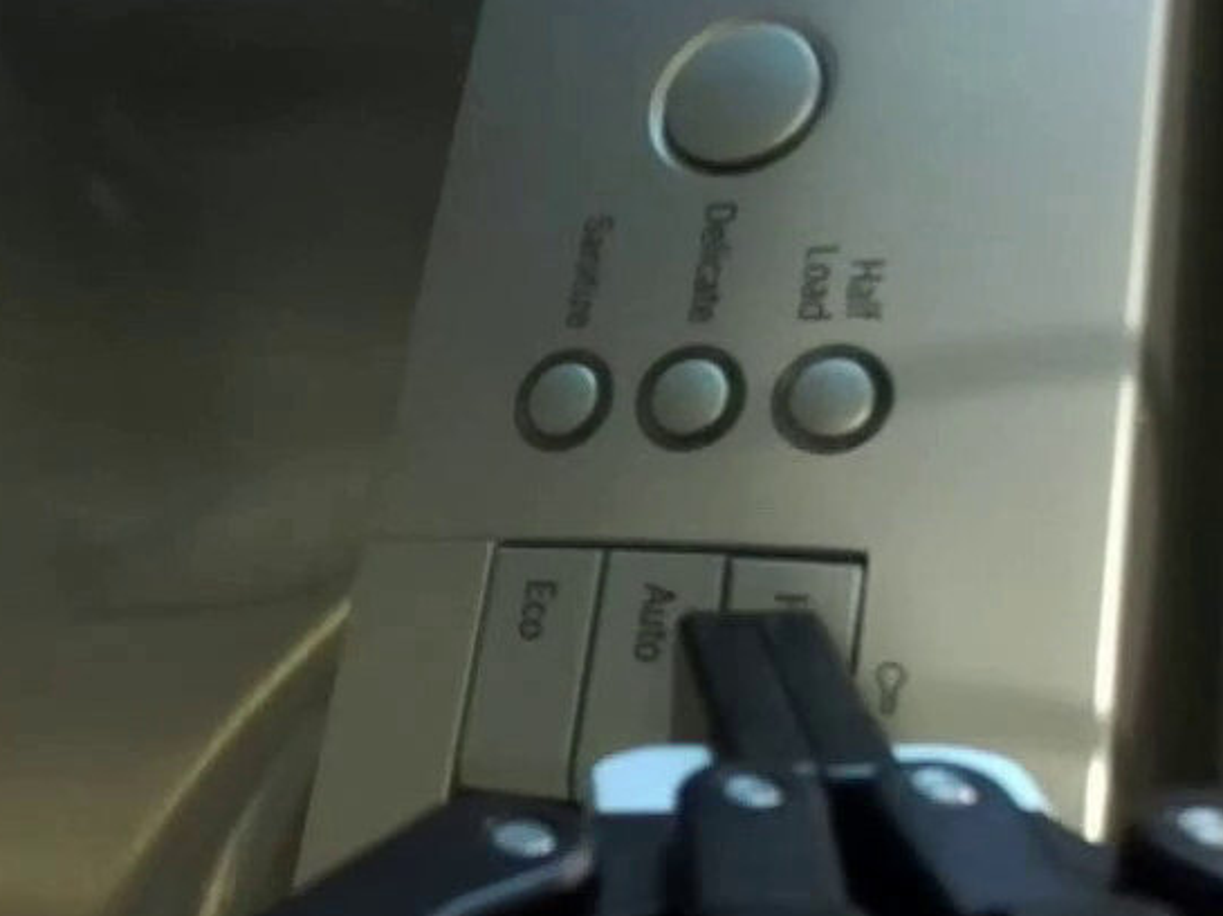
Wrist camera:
grip width for the round button near column 734, row 104 ... 21 mm.
lens-to-smaller button near column 694, row 380 distance ... 194 mm.
the round button near column 734, row 104 z-depth ... 205 mm.
the round button near column 734, row 104 to the smaller button near column 694, row 380 dist ... 37 mm.
